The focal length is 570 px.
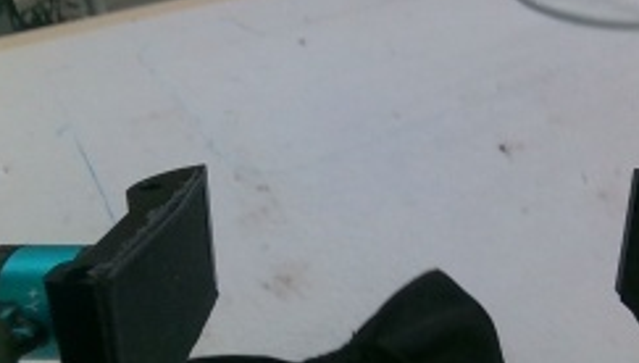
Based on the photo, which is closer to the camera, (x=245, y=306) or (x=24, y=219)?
(x=245, y=306)

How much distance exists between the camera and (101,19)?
0.41 metres

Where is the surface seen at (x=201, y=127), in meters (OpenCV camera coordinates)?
(-0.059, -0.027, 0.294)

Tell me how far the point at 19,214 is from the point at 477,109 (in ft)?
0.72

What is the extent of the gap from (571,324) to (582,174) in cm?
8.7

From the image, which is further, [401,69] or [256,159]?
[401,69]

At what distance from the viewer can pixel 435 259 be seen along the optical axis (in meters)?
0.22

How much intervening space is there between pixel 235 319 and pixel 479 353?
0.08 metres

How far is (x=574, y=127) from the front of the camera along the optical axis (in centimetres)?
28.1

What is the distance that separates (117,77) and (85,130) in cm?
5.5

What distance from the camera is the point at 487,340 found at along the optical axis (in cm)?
17.7

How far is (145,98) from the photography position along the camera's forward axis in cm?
31.8

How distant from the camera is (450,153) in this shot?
267 millimetres

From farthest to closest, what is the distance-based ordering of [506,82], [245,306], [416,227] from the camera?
[506,82], [416,227], [245,306]

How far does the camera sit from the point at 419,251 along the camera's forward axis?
0.724 feet

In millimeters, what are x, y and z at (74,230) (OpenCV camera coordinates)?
(-98, 20, 239)

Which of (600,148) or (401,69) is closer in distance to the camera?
(600,148)

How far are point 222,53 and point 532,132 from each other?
19.1cm

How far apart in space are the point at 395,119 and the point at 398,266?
0.333 feet

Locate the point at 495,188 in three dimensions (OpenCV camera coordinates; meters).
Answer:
(0.078, 0.003, 0.247)

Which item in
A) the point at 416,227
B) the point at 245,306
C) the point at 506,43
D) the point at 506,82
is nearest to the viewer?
the point at 245,306

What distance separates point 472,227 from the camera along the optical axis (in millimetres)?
229

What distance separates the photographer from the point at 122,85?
0.33 meters
